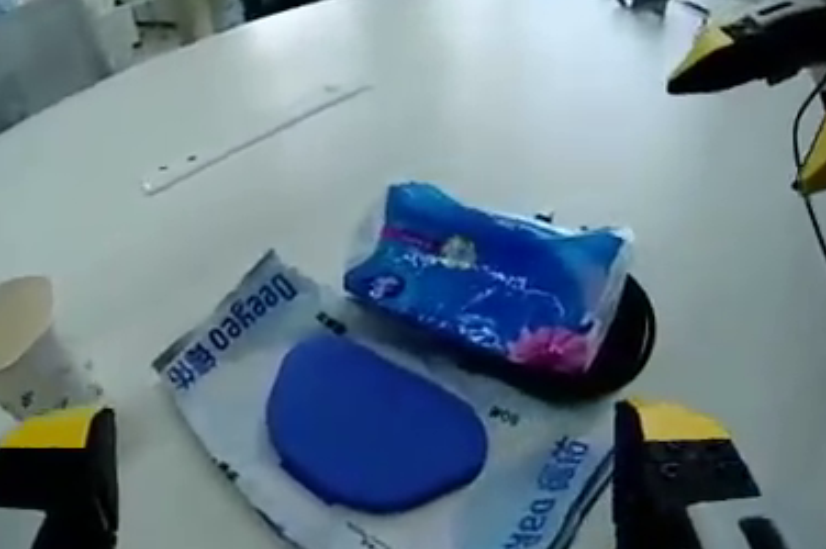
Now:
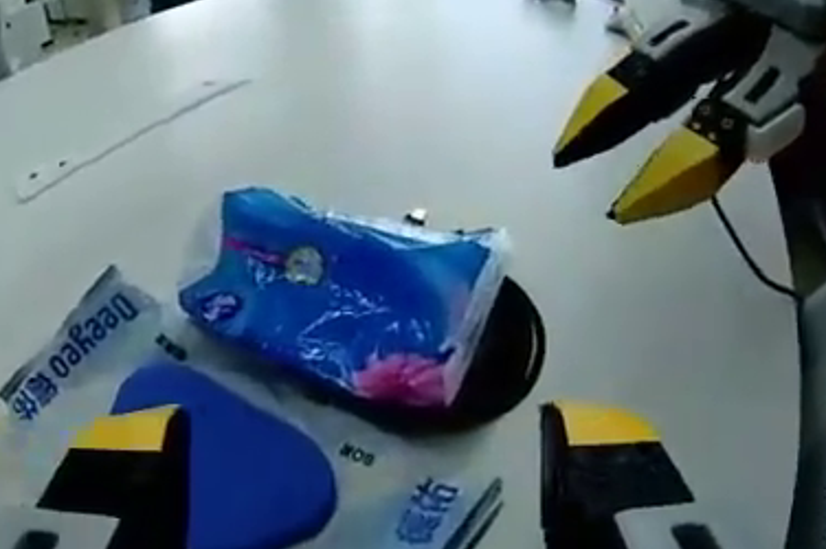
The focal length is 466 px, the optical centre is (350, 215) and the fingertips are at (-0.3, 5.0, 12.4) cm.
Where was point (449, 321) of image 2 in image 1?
[587, 301]
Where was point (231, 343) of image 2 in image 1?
[393, 319]
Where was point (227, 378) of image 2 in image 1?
[385, 351]
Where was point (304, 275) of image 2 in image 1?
[459, 260]
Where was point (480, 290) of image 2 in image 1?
[614, 274]
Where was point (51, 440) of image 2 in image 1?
[208, 407]
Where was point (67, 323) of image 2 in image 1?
[227, 300]
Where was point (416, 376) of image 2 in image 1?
[563, 344]
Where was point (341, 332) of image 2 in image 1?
[495, 309]
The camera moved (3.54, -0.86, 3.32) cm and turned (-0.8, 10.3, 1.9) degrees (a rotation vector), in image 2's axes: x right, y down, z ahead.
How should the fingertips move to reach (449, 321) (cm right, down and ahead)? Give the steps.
Match in image 1: (587, 301)
Lens distortion: too large to triangulate
Depth ≈ 17.1 cm
Right of the camera = (x - centre x) × depth / focal length = (449 - 350) × 17.1 / 466 = 3.6 cm
Down from the camera = (y - centre y) × depth / focal length = (321 - 215) × 17.1 / 466 = 3.9 cm
Offset = (right, down, depth) - fingertips = (3.6, 3.9, 17.1) - (-0.3, 5.0, 12.4) = (3.9, -1.1, 4.7) cm
Between the fingers? no
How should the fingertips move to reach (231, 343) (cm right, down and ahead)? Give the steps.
Match in image 1: (393, 319)
Lens distortion: too large to triangulate
Depth ≈ 19.7 cm
Right of the camera ≈ -5.3 cm
Down from the camera ≈ 5.7 cm
Offset = (right, down, depth) - fingertips = (-5.3, 5.7, 19.7) - (-0.3, 5.0, 12.4) = (-5.0, 0.7, 7.3) cm
Between the fingers? no
